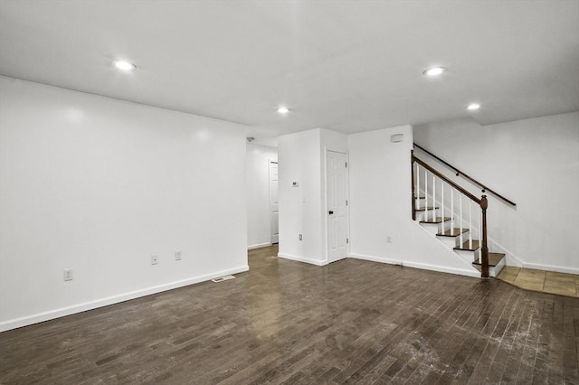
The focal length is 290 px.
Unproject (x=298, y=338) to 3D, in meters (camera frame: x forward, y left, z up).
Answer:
(2.62, -0.09, -1.34)

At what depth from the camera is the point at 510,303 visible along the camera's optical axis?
339 cm

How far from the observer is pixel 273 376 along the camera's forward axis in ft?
6.82

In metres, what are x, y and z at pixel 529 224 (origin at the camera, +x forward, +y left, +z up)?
(4.91, -4.12, -0.55)

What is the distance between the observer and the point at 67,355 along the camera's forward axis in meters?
2.42

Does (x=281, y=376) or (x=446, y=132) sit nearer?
(x=281, y=376)

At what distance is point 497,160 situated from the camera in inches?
203

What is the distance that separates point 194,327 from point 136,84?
2680 millimetres

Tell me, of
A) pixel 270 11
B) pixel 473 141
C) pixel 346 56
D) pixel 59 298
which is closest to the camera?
pixel 270 11

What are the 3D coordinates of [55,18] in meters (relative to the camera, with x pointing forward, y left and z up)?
(1.97, 1.61, 1.20)

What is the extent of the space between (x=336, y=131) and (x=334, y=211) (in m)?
1.59

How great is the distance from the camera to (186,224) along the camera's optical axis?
14.0 feet

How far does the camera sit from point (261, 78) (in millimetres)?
3021

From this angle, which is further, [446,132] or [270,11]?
[446,132]

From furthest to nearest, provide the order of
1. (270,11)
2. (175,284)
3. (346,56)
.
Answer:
1. (175,284)
2. (346,56)
3. (270,11)

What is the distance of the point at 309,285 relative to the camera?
13.6ft

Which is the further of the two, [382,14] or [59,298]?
[59,298]

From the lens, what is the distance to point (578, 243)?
450cm

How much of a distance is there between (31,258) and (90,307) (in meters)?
0.83

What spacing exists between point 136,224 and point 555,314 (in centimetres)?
500

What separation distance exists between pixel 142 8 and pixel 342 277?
4064mm

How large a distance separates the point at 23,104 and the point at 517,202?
23.6 ft

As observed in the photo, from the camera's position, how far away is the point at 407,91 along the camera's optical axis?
3459mm
